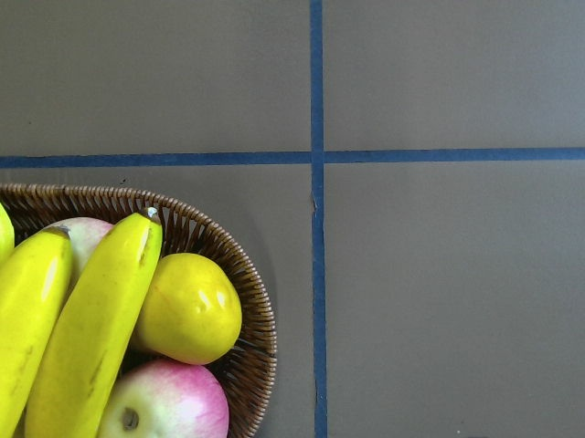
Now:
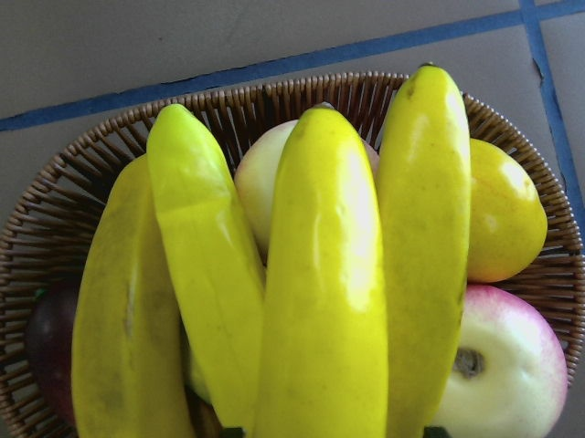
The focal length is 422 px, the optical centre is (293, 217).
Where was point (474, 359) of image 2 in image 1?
[132, 419]
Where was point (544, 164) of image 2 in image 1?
[261, 285]
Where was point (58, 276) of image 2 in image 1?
out of view
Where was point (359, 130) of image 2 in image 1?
hidden
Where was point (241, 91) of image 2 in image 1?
[47, 188]
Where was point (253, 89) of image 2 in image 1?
[56, 188]
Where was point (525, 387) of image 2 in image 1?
out of view
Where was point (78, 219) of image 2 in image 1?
out of view
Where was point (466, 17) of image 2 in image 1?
[265, 150]
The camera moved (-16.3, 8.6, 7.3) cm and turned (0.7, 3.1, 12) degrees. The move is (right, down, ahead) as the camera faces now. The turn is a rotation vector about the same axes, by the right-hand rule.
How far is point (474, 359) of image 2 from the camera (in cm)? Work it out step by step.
In image 1: (132, 419)
Lens distortion: small
Corrected for the turn = (132, 419) rotated by (-0.7, -3.1, -12) degrees = (152, 462)
Shift in x = 152 - 474 = -322 px
Pixels from centre = 152 - 293 = -141 px
Depth = (focal length · move right - pixels from centre · move ahead) / shift = (422 · (-16.3) - (-141) · 7.3) / (-322) = (-6878.6 - (-1029.3)) / (-322) = -5849.3 / (-322) = 18.2 cm
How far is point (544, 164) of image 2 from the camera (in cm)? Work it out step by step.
In image 1: (261, 285)
Lens distortion: small
Corrected for the turn = (261, 285) rotated by (-0.7, -3.1, -12) degrees = (254, 298)
Shift in x = 254 - 544 = -290 px
Pixels from centre = 254 - 293 = -39 px
Depth = (focal length · move right - pixels from centre · move ahead) / shift = (422 · (-16.3) - (-39) · 7.3) / (-290) = (-6878.6 - (-284.7)) / (-290) = -6593.9 / (-290) = 22.7 cm
